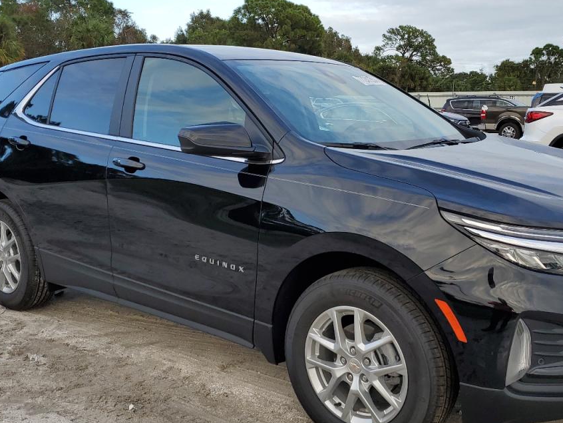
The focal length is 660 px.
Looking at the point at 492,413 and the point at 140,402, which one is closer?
the point at 492,413

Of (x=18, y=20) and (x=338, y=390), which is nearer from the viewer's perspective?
(x=338, y=390)

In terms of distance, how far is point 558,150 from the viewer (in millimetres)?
3762

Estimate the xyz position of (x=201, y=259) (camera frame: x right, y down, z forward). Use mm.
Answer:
(-398, 241, 3310)

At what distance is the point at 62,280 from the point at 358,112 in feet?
7.17

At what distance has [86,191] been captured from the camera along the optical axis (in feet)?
12.8

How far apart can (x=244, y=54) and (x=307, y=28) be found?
72.5 meters

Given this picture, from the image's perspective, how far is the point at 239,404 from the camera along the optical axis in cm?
333

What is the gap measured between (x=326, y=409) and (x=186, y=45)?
2208 mm

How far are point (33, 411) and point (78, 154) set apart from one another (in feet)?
4.92

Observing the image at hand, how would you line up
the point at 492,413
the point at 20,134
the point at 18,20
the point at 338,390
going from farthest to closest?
the point at 18,20 > the point at 20,134 > the point at 338,390 > the point at 492,413

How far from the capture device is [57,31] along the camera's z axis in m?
61.3

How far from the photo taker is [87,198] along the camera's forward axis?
391 centimetres

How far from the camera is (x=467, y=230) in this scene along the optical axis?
2.46 metres

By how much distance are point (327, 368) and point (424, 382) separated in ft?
1.59

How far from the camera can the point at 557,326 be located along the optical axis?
2360mm

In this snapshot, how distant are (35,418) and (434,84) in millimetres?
55421

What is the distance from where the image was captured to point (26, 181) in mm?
4347

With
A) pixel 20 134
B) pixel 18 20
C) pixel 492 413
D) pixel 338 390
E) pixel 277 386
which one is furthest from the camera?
pixel 18 20

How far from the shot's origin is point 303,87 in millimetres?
3521

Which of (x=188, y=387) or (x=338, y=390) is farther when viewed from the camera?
(x=188, y=387)

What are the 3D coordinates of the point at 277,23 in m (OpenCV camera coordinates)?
(-0.43, -20.59, 73.09)

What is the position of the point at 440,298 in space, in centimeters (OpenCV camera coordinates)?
(61, 33, 247)
